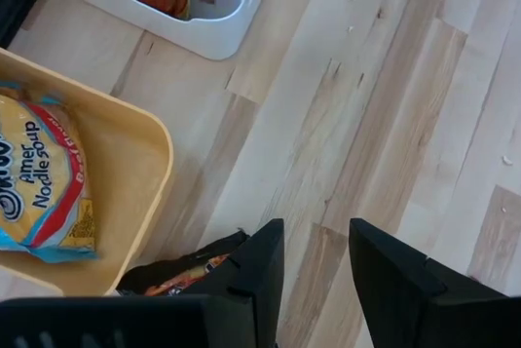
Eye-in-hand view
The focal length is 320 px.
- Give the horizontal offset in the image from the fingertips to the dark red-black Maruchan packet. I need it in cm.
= 10.9 left
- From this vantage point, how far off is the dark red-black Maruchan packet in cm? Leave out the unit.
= 24.7
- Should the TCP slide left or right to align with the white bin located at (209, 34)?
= left
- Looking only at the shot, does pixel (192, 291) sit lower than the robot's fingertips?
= yes
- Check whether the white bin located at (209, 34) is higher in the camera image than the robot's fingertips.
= yes
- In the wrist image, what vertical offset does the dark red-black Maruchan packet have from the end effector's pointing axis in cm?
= 10.2 down
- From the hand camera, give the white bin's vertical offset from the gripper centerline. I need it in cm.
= 7.8 up
